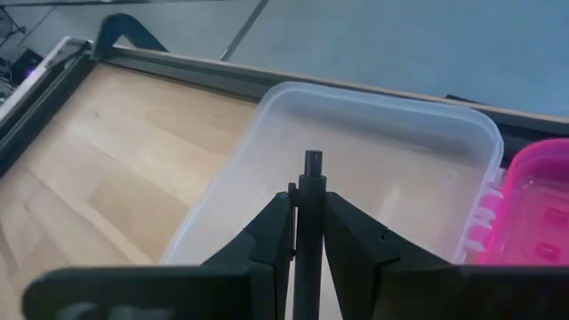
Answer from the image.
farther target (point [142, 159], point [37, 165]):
point [37, 165]
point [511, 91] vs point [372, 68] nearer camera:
point [511, 91]
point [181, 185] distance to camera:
23.7 centimetres
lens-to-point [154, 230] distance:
22.4 centimetres
